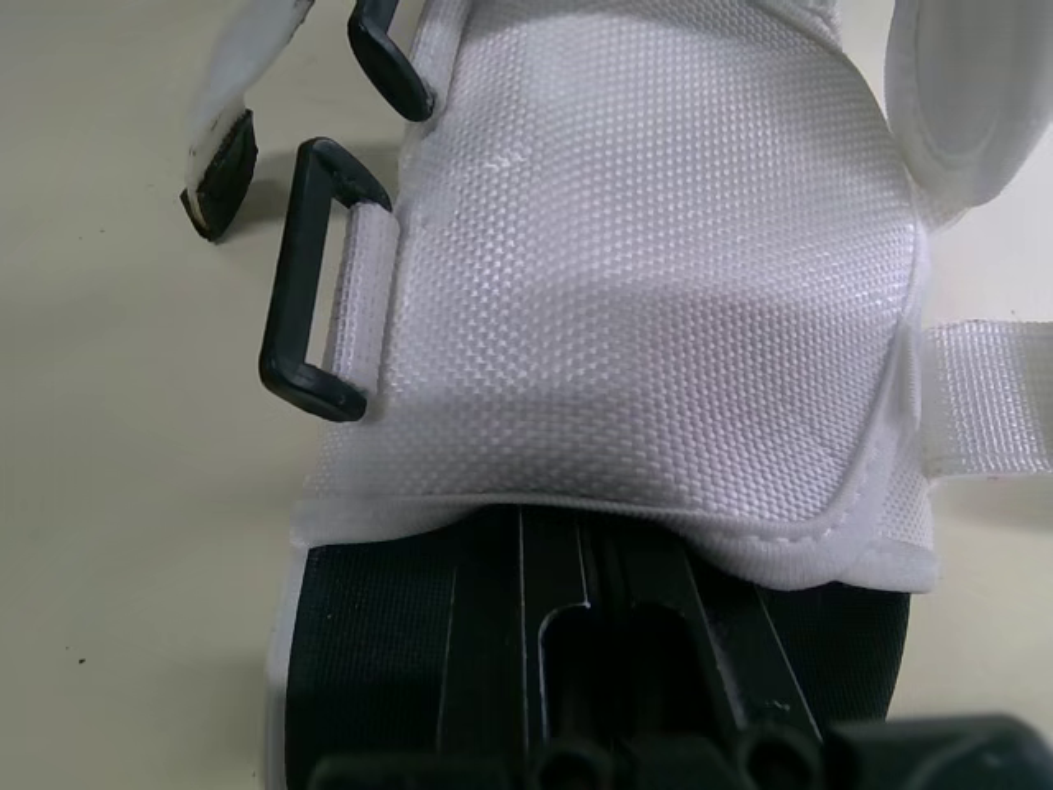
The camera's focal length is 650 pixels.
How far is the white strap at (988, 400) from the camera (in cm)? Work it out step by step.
True size ~ 2.6 cm
Endpoints: (988, 323), (988, 474)
Apparent size = 474 - 323 = 151 px
Distance from the camera = focal length * true size / apparent size = 650 * 2.6 / 151 = 11.2 cm
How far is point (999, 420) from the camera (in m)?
0.106
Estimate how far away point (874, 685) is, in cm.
9.1
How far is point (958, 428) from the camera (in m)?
0.106
